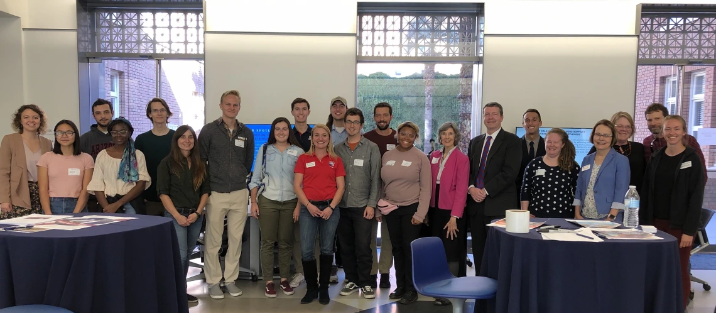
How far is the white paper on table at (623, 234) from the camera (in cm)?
237.3
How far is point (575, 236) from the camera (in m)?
2.30
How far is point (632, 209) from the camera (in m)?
2.71
